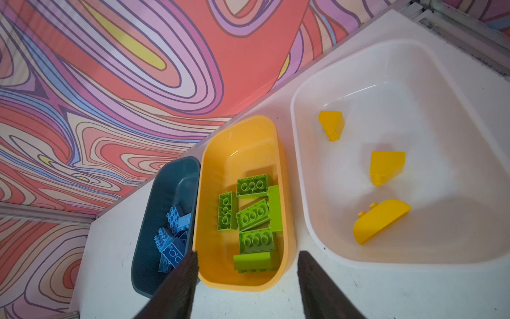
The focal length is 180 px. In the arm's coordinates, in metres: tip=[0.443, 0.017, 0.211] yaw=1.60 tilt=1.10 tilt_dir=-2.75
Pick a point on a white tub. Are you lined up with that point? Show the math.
White tub: at (413, 82)
Going straight down, the gripper lands at: (326, 263)
Gap right in the image ≈ 0.158 m
Gap up in the image ≈ 0.193 m
Image right, in the arm's axes = (cos(yaw), sin(yaw)) = (cos(1.60), sin(1.60)) = (-0.029, 1.000)
Image up, in the arm's axes = (-sin(yaw), cos(yaw)) = (-1.000, -0.029)
Move = gap right × image right + gap up × image up = 0.158 × (-0.029, 1.000) + 0.193 × (-1.000, -0.029) = (-0.198, 0.152) m
Target = tip + move = (0.443, 0.017) + (-0.198, 0.152) = (0.245, 0.169) m
Distance to move = √((-0.198)² + 0.152²) = 0.250 m
Lined up (within 0.02 m)? 0.250 ≥ 0.02, so no
